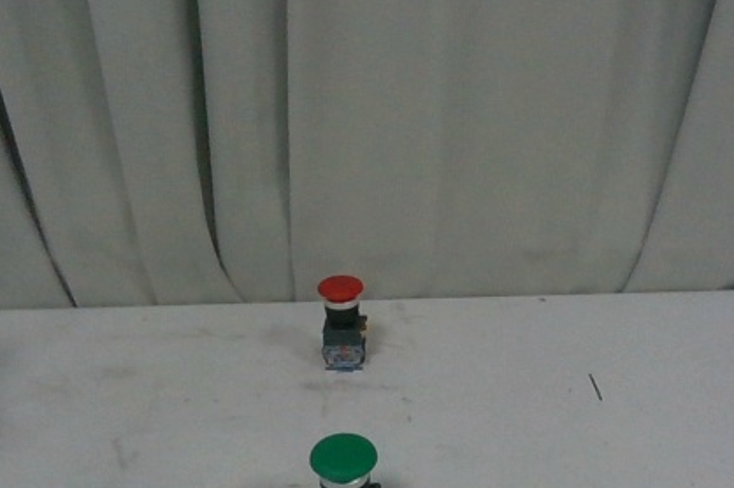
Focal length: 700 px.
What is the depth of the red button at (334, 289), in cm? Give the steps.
Physical size ≈ 3.6 cm
Edges: (318, 289), (362, 289)
Size in the image = 362 − 318 = 44 px
Depth = focal length × physical size ÷ size in the image = 700 × 3.6 ÷ 44 = 57.3 cm
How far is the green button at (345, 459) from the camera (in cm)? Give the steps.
Physical size ≈ 3.7 cm
Edges: (309, 459), (376, 459)
Size in the image = 376 − 309 = 67 px
Depth = focal length × physical size ÷ size in the image = 700 × 3.7 ÷ 67 = 38.7 cm
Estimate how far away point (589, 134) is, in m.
0.60
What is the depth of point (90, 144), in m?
0.61
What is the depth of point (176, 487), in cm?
48.7
